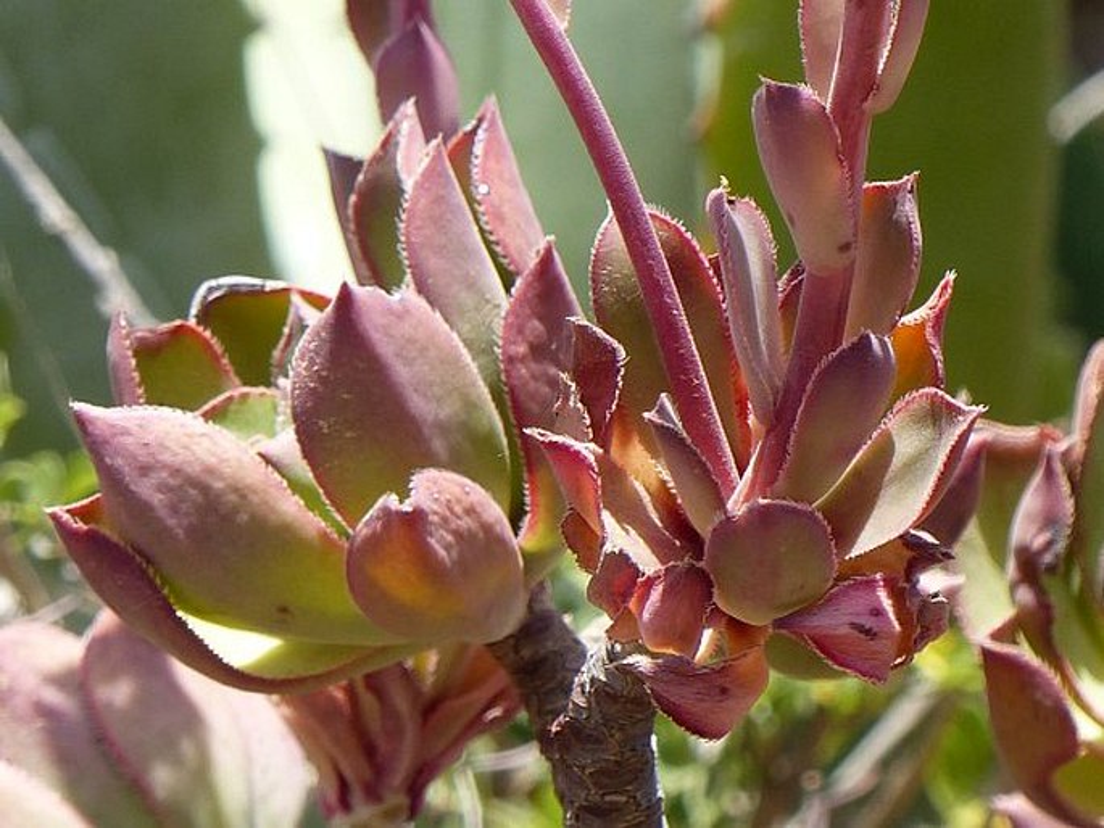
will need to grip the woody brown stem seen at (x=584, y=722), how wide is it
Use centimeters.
1.6 cm
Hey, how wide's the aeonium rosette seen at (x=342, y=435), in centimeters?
7.9 cm
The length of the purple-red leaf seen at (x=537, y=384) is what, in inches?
1.7 in
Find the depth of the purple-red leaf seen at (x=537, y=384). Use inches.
14.4 in
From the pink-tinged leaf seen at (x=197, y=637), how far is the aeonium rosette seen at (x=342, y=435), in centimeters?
3.3 cm
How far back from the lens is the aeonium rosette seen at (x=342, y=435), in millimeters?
362 mm
